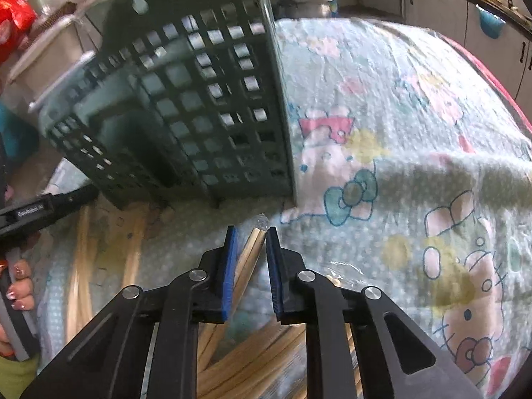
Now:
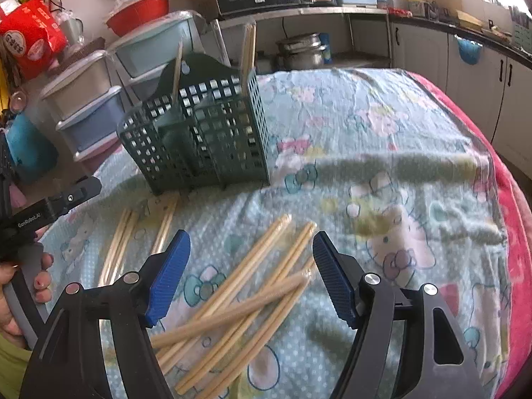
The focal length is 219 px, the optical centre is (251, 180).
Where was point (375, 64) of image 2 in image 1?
[386, 21]
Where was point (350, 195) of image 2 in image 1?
[427, 233]
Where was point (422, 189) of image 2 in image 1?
[503, 219]
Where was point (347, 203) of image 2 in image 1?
[424, 250]
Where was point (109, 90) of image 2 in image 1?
[81, 57]
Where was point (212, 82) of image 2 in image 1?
[188, 21]
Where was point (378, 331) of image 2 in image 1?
on the gripper
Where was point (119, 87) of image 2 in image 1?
[92, 51]
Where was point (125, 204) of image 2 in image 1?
[83, 220]
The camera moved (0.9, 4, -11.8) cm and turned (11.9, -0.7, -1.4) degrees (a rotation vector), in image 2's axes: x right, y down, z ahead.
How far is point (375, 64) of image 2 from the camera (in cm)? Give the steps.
Match in image 1: (386, 21)
Lens distortion: too large to triangulate
Depth ≈ 106.7 cm
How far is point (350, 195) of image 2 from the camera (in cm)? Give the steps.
Match in image 1: (427, 233)
Lens distortion: too large to triangulate
Depth ≈ 20.8 cm
